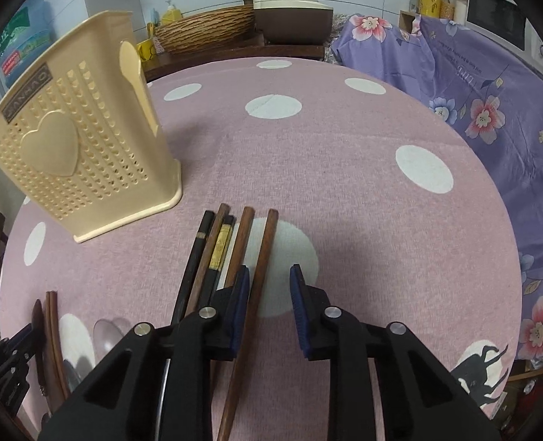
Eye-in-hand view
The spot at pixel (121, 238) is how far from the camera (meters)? The depth is 0.153 m.
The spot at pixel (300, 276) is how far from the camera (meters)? The depth is 0.105 m.
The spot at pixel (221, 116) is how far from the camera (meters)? The depth is 0.239 m.
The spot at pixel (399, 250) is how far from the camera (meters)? The depth is 0.132 m.
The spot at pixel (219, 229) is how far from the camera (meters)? The depth is 0.146 m.
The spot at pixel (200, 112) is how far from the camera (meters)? The depth is 0.252 m.
